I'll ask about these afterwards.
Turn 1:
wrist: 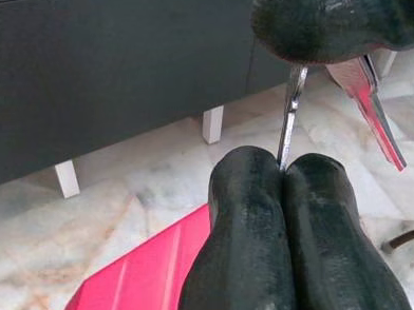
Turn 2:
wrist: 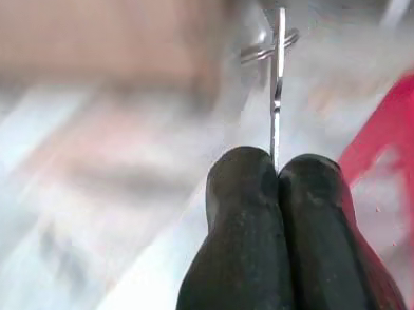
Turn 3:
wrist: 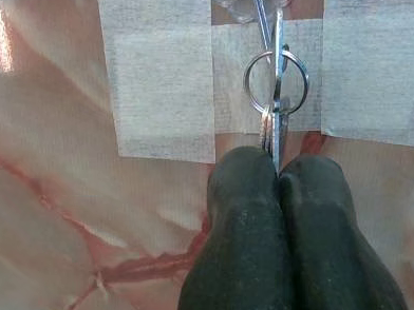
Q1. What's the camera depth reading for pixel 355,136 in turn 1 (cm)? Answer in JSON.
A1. {"answer_cm": 122.9}

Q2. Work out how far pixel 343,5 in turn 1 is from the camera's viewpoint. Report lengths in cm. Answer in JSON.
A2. {"answer_cm": 7.2}

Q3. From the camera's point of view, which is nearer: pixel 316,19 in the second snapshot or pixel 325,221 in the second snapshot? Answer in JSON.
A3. {"answer": "pixel 325,221 in the second snapshot"}

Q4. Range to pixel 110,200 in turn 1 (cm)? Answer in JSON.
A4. {"answer_cm": 103.3}

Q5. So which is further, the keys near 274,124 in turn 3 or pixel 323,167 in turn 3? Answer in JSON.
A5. {"answer": "keys near 274,124 in turn 3"}

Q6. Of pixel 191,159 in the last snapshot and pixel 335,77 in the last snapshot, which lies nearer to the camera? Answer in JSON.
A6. {"answer": "pixel 335,77 in the last snapshot"}

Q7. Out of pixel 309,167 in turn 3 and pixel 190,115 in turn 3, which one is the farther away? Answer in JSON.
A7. {"answer": "pixel 190,115 in turn 3"}

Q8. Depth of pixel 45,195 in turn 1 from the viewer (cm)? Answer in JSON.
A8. {"answer_cm": 103.9}

